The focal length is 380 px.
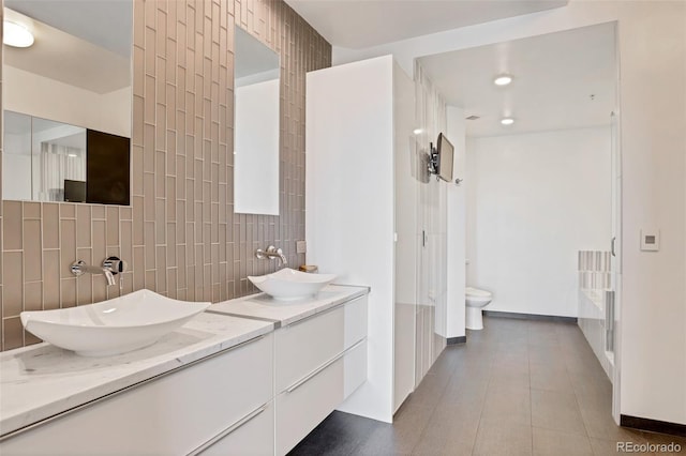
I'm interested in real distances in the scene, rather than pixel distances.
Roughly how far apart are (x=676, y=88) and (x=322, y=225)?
2295mm

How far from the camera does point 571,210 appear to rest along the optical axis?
4.95m

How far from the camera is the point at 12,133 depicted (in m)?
1.22

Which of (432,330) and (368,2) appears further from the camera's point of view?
(432,330)

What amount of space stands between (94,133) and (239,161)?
0.77 meters

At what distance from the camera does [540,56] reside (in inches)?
113

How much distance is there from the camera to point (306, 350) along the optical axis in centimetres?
178

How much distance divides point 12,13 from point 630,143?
9.97 feet

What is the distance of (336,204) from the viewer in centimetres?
254

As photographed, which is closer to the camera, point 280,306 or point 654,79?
point 280,306

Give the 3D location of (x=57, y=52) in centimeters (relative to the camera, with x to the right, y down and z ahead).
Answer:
(-103, -63, 136)

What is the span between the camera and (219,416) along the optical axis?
50.3 inches

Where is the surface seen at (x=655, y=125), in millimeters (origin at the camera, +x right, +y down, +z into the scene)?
(1871, -613, 2258)

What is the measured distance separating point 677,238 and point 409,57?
212 cm

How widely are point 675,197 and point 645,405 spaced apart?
1.27 m

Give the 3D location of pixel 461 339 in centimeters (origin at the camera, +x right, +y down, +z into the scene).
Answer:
(127, 120, 403)

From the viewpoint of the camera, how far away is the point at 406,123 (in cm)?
259

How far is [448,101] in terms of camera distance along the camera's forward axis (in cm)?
397

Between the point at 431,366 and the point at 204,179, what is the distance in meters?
2.54

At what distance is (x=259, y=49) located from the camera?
228 cm

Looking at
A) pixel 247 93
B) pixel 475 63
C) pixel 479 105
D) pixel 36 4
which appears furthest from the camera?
pixel 479 105

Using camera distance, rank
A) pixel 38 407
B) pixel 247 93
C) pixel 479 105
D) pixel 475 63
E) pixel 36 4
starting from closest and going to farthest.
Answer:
pixel 38 407 < pixel 36 4 < pixel 247 93 < pixel 475 63 < pixel 479 105

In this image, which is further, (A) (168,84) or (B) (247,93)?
(B) (247,93)
